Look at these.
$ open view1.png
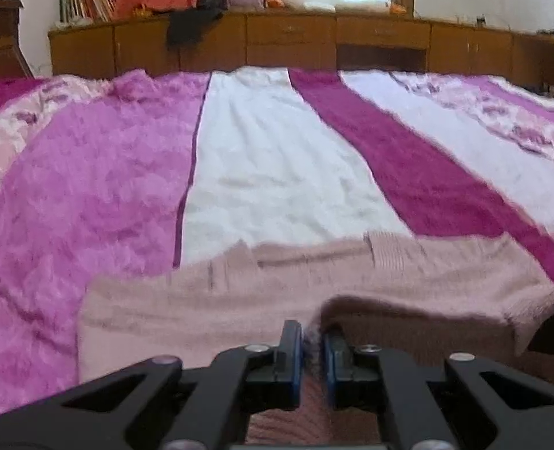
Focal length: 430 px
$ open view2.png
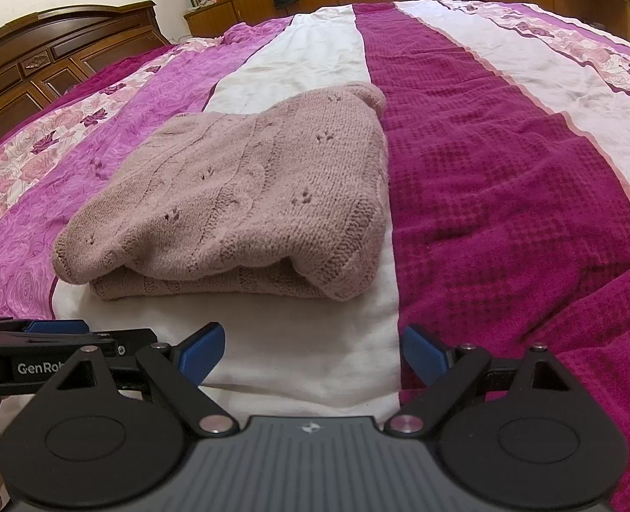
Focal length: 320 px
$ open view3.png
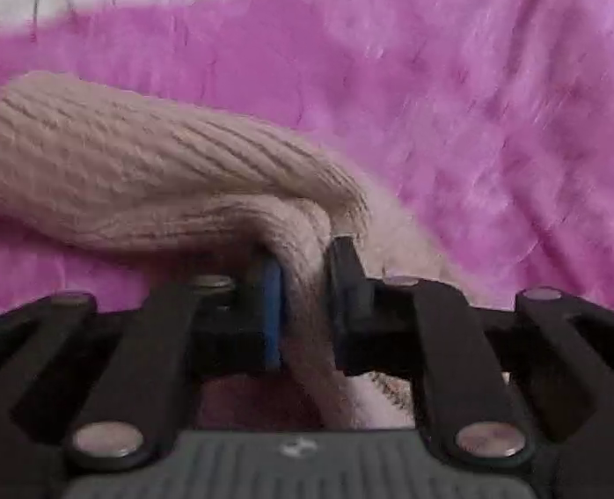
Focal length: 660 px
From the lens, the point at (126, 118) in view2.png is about 55 centimetres away.
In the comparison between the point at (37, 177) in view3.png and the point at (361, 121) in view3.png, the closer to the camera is the point at (37, 177) in view3.png.
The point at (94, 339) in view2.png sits 12 centimetres from the camera.
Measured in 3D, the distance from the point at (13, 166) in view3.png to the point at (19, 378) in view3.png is 9 centimetres.
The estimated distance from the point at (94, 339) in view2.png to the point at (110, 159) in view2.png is 42 centimetres.
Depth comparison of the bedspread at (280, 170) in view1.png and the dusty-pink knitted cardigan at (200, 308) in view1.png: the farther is the bedspread.
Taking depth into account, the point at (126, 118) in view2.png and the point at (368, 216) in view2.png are 64 centimetres apart.
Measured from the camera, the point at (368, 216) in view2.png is 15 centimetres away.
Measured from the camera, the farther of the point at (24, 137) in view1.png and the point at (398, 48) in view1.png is the point at (398, 48) in view1.png.
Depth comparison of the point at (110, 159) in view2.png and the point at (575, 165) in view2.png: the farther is the point at (110, 159) in view2.png.
